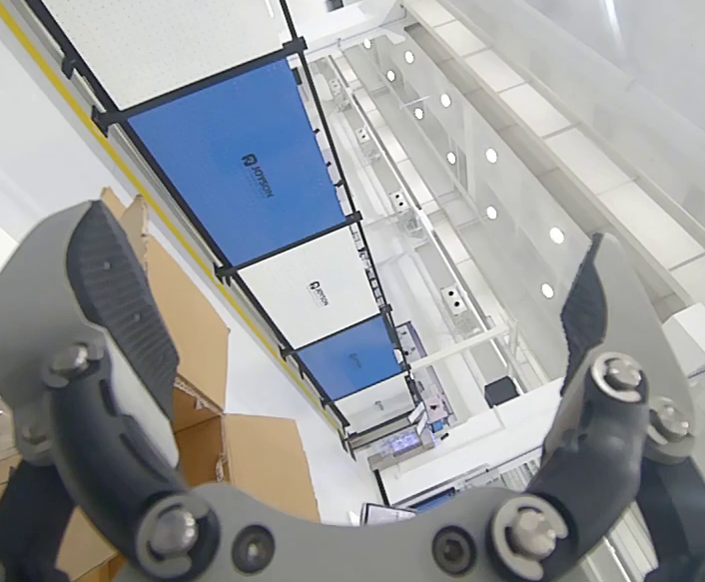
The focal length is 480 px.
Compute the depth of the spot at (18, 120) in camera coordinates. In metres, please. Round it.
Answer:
1.7
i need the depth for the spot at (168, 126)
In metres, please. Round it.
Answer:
2.5
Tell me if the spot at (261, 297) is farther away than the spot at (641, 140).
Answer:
no
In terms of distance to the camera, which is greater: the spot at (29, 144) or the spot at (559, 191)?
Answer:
spot at (559, 191)
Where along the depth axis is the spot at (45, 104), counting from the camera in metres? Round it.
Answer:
1.9
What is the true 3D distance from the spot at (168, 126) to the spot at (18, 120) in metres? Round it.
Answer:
0.9
